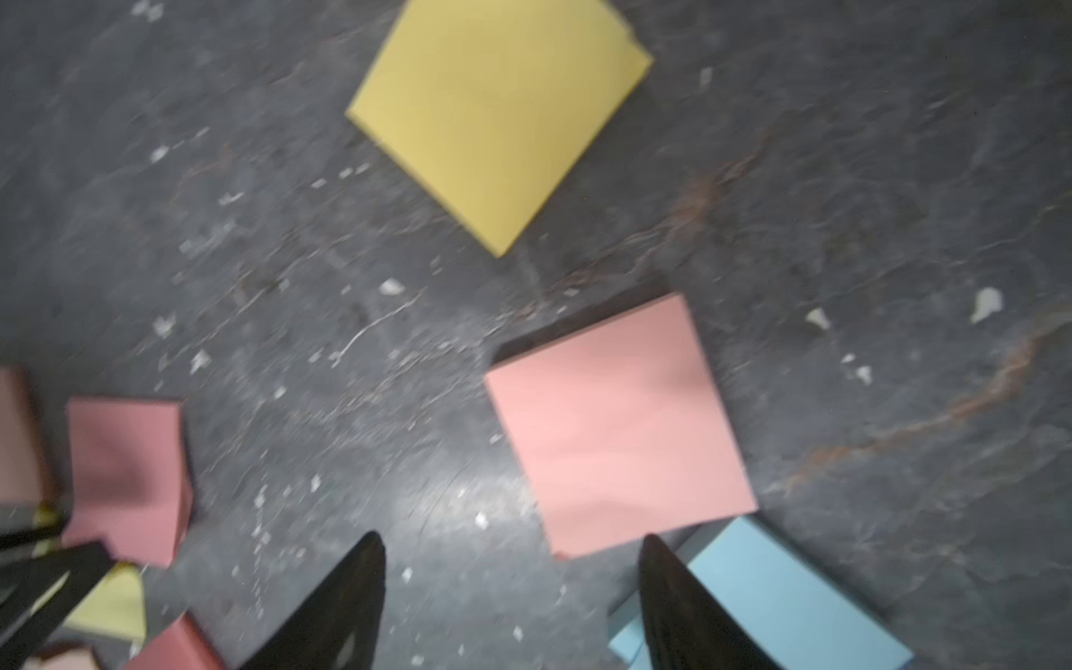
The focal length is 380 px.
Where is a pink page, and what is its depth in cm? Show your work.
Location: (608, 406)
Edges: (525, 470), (720, 400)
Size in the image = sqrt((720 - 525)**2 + (470 - 400)**2) = 207 px
Actual size ~ 8.1 cm
Distance from the camera = focal length * actual size / size in the image = 380 * 8.1 / 207 = 14.9 cm
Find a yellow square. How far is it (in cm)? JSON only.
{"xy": [497, 82], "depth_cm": 13.4}
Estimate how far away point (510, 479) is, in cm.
17.2
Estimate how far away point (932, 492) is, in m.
0.14
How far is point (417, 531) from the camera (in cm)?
18.7
